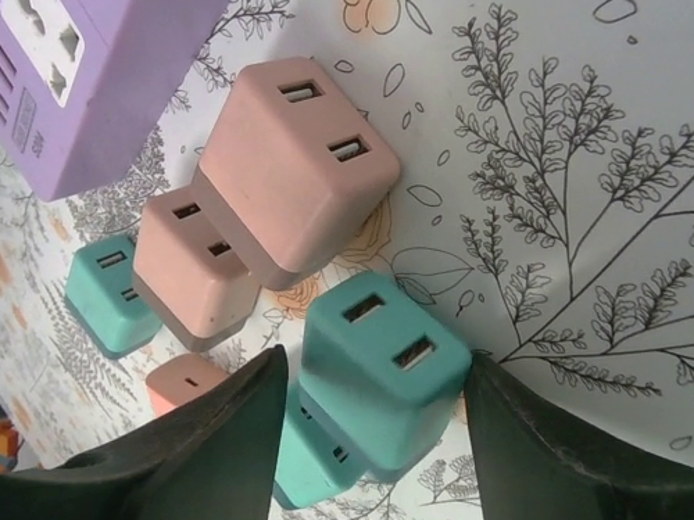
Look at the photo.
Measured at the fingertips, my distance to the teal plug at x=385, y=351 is 0.6 inches.
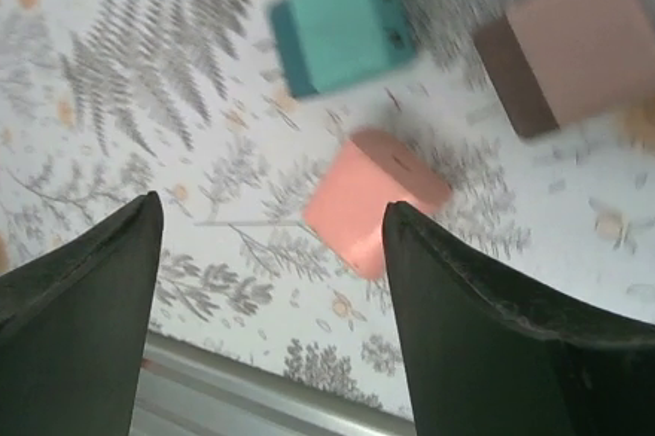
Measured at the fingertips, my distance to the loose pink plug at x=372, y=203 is 2.9 inches.
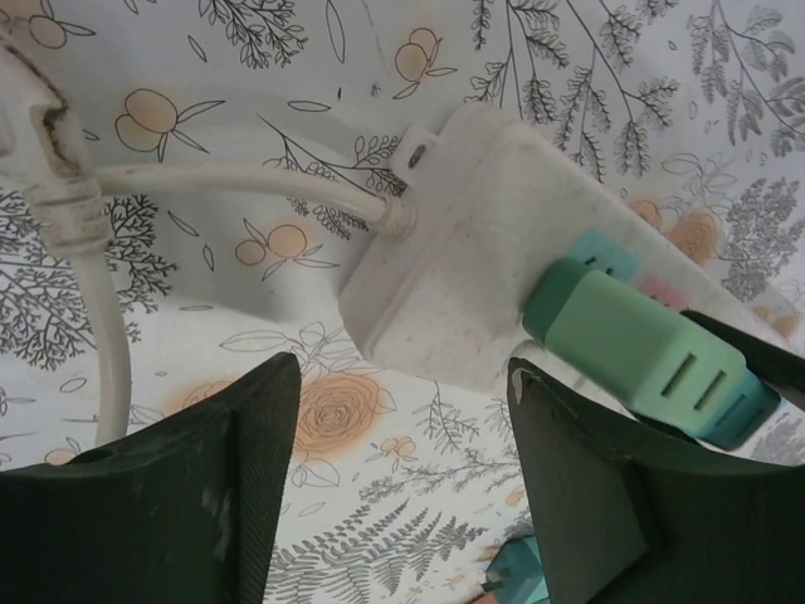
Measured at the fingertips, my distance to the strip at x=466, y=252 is 1.6 inches.
